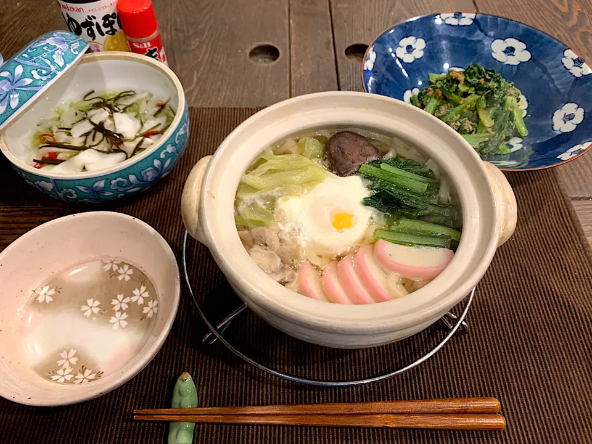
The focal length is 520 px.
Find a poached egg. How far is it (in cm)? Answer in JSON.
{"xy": [328, 215], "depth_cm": 35.5}
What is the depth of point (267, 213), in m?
0.354
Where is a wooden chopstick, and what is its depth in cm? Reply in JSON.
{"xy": [356, 420], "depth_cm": 34.5}
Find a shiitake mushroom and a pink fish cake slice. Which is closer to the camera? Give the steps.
Shiitake mushroom: pixel (349, 153), depth: about 37.1 cm
Pink fish cake slice: pixel (412, 259), depth: about 33.3 cm
Compare the depths: 33.3 < 37.1
Closer: pink fish cake slice
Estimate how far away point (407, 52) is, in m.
0.547
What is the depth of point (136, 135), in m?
0.467
